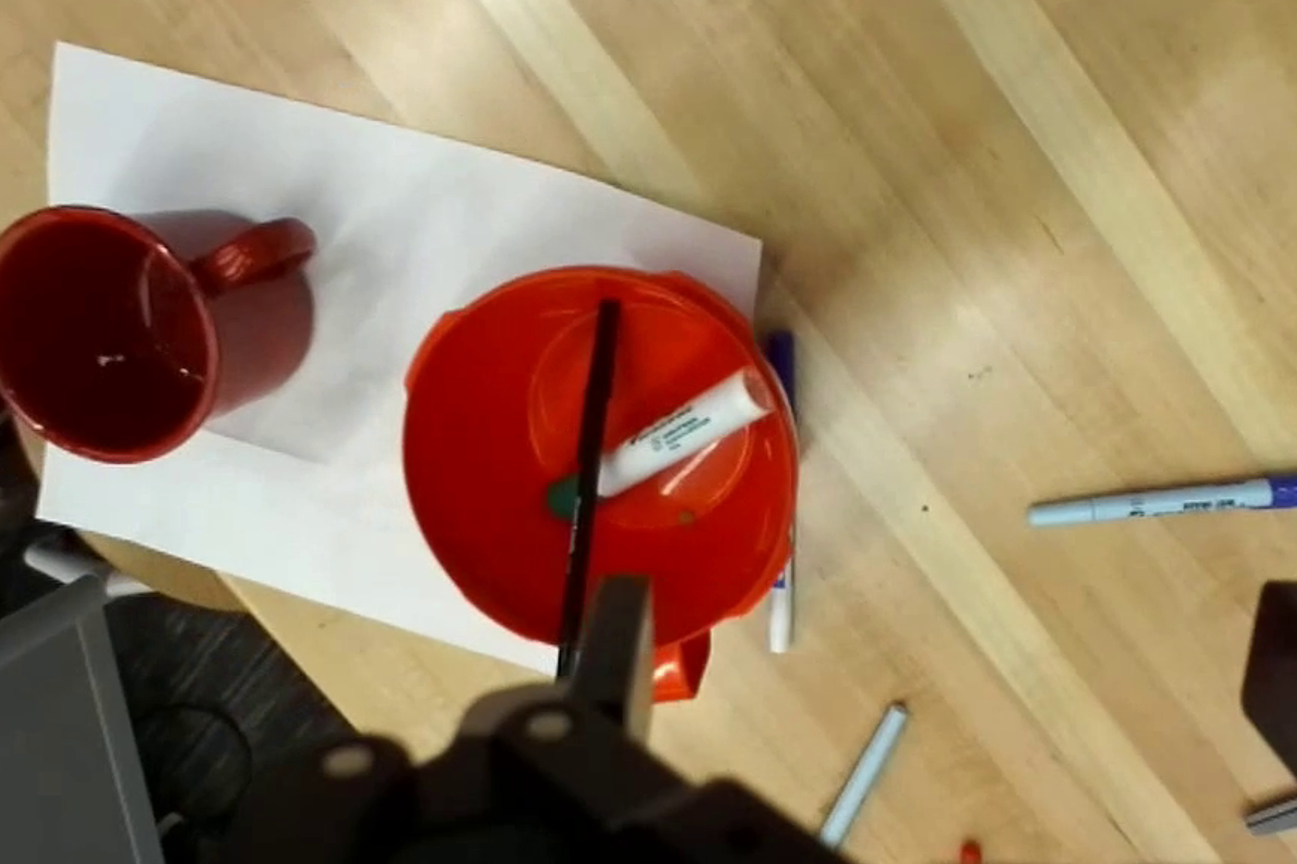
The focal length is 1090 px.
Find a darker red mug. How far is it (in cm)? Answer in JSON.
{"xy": [97, 335], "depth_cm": 44.6}
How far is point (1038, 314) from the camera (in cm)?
41.9
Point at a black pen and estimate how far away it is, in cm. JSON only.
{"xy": [594, 408], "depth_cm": 41.5}
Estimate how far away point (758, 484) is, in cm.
41.8
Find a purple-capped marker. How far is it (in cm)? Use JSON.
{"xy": [1185, 499], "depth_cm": 42.2}
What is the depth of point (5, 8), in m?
0.44
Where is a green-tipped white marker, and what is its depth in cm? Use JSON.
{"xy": [688, 434], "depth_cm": 39.1}
